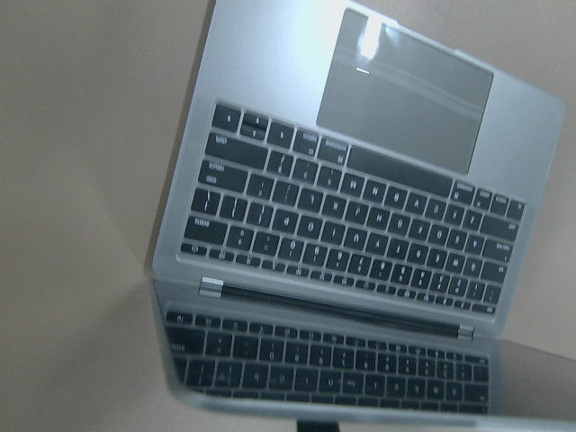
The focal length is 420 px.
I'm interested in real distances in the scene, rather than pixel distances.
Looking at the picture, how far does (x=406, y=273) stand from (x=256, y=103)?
0.174 m

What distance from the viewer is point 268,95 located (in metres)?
0.282

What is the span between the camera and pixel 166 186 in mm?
276

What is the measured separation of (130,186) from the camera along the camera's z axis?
269 mm

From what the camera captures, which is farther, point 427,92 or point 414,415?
point 427,92

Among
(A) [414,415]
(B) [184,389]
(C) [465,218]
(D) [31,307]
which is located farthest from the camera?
(C) [465,218]

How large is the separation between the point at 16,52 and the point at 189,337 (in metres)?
0.202

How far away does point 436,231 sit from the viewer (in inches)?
13.19

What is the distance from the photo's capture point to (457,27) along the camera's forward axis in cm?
32.8

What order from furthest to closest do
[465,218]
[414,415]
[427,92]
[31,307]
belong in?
[465,218]
[427,92]
[31,307]
[414,415]

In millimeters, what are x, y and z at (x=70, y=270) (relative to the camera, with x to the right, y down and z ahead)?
(-138, 33, 265)

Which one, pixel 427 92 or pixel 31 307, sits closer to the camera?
pixel 31 307

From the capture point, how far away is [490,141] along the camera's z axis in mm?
342

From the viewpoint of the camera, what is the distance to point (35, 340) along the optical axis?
0.263 meters

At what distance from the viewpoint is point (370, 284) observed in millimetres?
322

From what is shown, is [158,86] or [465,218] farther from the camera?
[465,218]

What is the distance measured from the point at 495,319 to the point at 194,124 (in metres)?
0.300

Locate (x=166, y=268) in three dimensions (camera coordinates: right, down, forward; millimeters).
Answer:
(-80, 33, 275)

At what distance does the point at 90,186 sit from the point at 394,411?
0.219m

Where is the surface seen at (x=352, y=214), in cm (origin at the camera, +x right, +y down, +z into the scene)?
(4.7, -0.3, 31.0)

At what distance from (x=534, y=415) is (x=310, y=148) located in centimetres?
19.9

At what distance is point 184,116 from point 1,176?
11.3 centimetres

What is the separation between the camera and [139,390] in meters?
0.287
